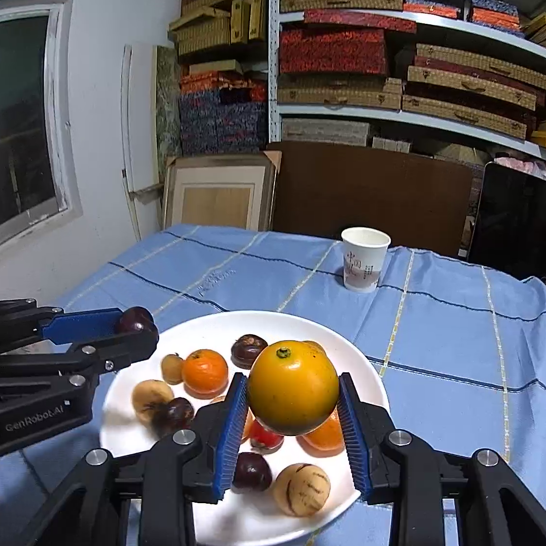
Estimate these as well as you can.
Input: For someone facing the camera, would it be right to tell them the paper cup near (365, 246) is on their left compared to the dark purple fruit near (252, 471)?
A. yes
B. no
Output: A.
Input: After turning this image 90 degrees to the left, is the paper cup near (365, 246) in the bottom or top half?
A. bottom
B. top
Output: B.
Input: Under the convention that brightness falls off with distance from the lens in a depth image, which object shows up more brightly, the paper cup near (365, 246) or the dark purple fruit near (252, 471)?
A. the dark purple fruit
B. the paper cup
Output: A.
